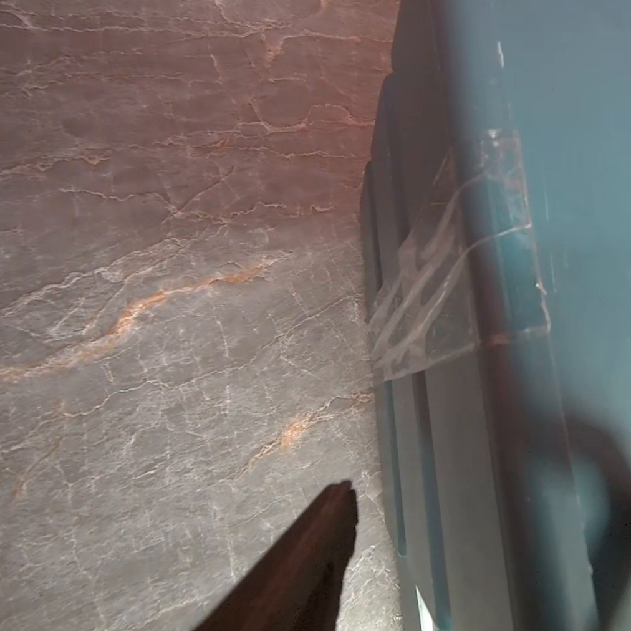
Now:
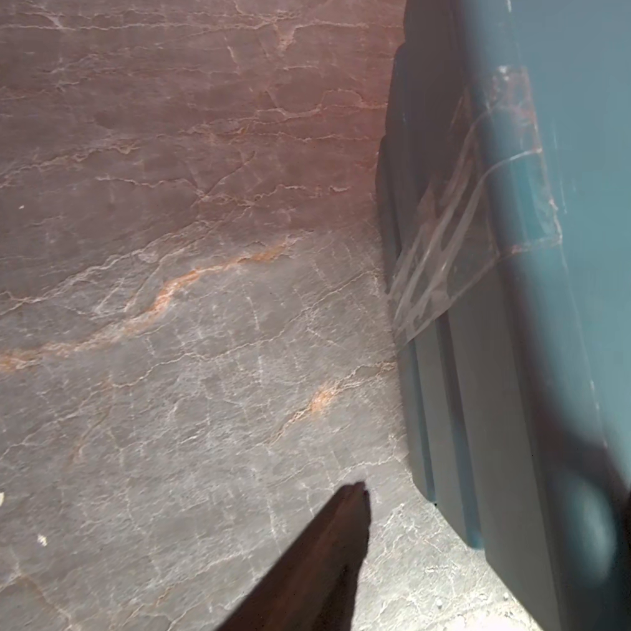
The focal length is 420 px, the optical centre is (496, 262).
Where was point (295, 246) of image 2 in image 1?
[271, 268]
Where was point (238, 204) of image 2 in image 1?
[213, 221]
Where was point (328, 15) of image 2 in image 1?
[319, 26]
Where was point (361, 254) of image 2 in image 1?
[342, 278]
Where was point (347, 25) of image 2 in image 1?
[339, 37]
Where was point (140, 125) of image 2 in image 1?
[112, 134]
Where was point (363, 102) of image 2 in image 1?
[351, 118]
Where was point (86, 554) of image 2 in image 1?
[23, 601]
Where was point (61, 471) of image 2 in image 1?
[1, 508]
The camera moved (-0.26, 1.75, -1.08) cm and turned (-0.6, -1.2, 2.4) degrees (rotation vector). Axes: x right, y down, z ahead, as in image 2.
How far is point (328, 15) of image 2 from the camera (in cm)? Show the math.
Same point in image 1: (319, 26)
Lens distortion: small, but non-square pixels can throw off triangulation
Depth ≈ 35.2 cm
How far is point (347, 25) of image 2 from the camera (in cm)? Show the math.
Same point in image 1: (339, 37)
Lens distortion: small, but non-square pixels can throw off triangulation
Depth ≈ 35.6 cm
